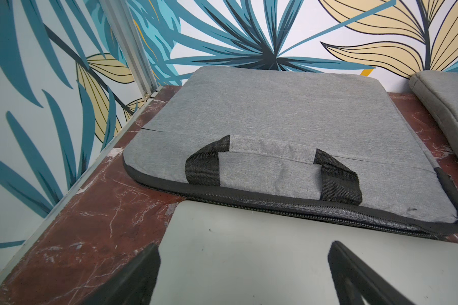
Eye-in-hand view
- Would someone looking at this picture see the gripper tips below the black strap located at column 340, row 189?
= yes
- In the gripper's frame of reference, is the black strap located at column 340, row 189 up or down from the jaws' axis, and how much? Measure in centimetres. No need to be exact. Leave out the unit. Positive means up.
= -2
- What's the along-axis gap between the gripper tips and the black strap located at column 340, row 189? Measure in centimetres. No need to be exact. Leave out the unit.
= 7
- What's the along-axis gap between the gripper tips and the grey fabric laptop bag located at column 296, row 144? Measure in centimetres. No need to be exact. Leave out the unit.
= 12
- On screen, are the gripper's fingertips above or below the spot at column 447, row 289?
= above
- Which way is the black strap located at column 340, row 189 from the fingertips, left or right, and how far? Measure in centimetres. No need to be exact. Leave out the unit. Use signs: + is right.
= 10
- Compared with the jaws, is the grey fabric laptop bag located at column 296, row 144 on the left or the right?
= right
